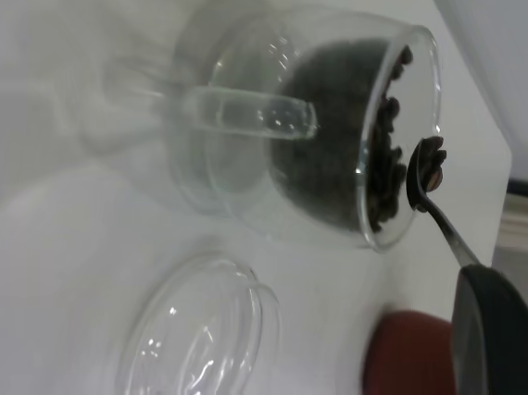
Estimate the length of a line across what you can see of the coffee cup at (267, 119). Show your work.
Real size ~ 10.8 cm
Edge pixels: (250, 226), (286, 9)
Size in the image = sqrt((286 - 250)**2 + (226 - 9)**2) = 220 px
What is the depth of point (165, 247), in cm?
22.9
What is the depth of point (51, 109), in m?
0.17
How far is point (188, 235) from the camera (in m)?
0.24
